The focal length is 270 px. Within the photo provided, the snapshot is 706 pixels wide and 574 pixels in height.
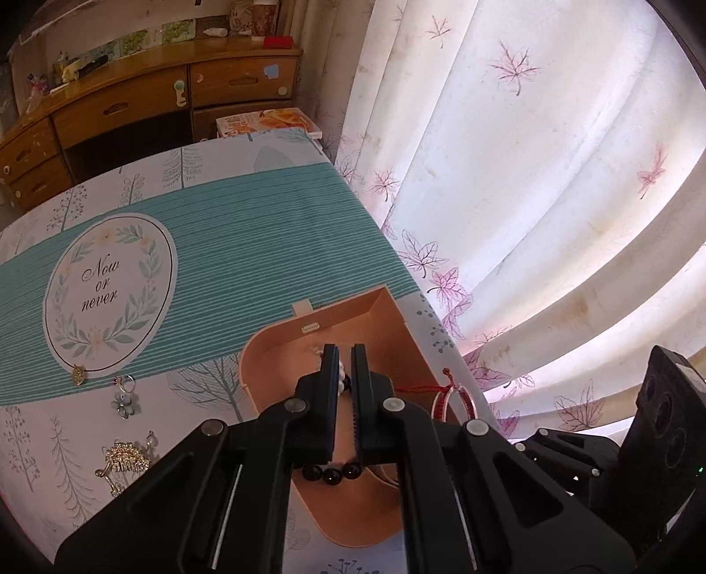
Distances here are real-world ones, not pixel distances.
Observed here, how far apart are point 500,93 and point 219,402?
0.43 m

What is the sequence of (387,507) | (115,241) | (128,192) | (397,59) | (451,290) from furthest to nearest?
(451,290), (397,59), (128,192), (115,241), (387,507)

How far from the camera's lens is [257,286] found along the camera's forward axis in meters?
0.25

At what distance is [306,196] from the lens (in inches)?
13.01

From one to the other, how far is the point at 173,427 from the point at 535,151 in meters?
0.47

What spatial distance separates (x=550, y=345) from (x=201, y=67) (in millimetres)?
973

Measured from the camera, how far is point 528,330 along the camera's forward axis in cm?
25.8

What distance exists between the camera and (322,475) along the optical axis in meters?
0.17

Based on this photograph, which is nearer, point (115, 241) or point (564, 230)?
point (564, 230)

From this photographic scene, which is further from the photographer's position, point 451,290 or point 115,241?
point 451,290

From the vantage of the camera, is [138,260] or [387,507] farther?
[138,260]

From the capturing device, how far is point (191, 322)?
0.21 m

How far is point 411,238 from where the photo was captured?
1.545ft

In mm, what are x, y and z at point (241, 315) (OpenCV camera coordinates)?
(-94, 34, 231)

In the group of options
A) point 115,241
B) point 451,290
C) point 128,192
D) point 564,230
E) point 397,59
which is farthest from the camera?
point 451,290

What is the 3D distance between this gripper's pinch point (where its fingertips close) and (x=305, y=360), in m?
0.10

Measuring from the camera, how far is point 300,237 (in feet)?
0.96

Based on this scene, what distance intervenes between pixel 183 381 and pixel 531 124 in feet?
1.47

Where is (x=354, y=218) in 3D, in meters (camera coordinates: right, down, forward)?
(0.010, -0.072, 0.325)

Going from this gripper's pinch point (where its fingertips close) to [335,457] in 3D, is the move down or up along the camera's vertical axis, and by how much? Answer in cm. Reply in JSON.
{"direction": "down", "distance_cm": 10.6}

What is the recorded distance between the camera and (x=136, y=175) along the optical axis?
0.29 m

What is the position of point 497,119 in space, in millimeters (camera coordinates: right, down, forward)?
(188, -195, 255)

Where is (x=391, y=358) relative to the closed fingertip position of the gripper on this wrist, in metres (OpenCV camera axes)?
(0.042, 0.039, 0.105)

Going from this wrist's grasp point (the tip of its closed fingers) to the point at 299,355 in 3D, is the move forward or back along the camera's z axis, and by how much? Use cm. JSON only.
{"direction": "forward", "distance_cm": 9.0}

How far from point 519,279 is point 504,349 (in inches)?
3.49

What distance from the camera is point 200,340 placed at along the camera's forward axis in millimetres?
209

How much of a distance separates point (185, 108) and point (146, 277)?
2.288 feet
